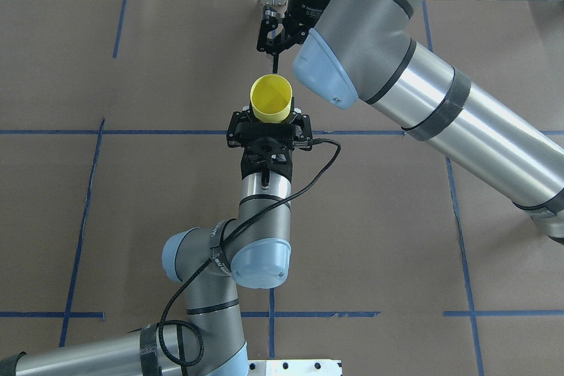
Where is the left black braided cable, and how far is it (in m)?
(169, 298), 0.764 m
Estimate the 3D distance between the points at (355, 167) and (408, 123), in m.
0.48
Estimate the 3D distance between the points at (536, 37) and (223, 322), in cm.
103.9
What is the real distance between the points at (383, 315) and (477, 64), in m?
0.66
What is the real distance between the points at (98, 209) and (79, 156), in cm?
13.9
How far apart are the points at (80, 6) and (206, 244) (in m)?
0.86
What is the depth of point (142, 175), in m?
0.86
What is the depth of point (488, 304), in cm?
76.6
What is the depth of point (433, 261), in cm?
79.6
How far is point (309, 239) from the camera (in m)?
0.81
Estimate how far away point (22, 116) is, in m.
0.90
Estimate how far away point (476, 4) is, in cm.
103.7
